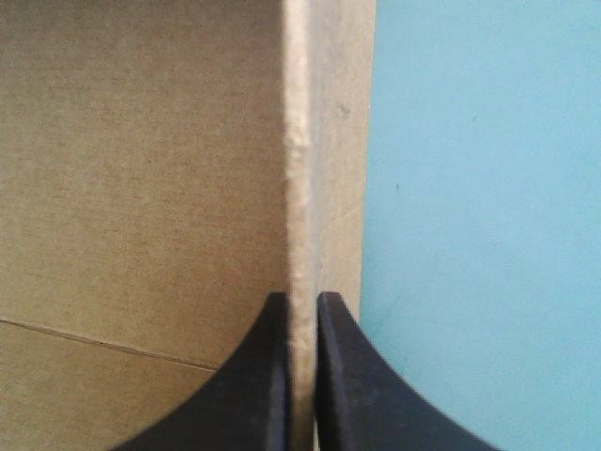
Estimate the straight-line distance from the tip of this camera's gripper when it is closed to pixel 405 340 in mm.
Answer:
266

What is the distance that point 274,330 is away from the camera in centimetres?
9.7

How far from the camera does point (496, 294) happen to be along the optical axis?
0.365 meters

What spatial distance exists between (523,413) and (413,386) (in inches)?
3.10

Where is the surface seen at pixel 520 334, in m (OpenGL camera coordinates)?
(0.167, -0.099, -0.354)

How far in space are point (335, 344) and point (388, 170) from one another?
322 mm

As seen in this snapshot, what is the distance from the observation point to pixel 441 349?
1.178 feet

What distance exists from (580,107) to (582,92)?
0.014 meters

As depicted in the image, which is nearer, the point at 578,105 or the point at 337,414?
the point at 337,414

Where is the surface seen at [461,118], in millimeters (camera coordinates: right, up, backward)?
(141, 74, -404)

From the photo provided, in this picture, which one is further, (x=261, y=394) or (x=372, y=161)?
(x=372, y=161)

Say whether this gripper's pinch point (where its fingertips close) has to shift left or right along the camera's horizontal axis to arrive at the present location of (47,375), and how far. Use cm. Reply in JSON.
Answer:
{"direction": "left", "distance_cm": 12.6}

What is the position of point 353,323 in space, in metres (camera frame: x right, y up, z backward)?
(0.012, -0.026, -0.100)

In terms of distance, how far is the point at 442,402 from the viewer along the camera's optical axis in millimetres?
349

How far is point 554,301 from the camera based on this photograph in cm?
35.7

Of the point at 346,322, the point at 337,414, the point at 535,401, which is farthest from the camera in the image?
the point at 535,401

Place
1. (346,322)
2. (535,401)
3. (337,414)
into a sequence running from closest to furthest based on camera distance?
1. (337,414)
2. (346,322)
3. (535,401)

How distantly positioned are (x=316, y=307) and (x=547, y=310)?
0.315 meters

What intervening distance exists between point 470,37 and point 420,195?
15.6 cm

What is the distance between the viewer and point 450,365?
0.355 metres

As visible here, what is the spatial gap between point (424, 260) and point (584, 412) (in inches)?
5.97

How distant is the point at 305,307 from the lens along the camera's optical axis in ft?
0.336

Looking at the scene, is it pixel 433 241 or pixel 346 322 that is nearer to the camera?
pixel 346 322

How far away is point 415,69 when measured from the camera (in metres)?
0.420

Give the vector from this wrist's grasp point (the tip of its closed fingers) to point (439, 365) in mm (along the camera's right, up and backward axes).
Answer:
(106, -91, -234)

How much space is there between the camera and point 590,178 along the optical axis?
14.89 inches

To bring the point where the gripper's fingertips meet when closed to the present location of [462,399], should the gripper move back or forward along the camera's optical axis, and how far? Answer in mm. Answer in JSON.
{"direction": "forward", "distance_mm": 226}
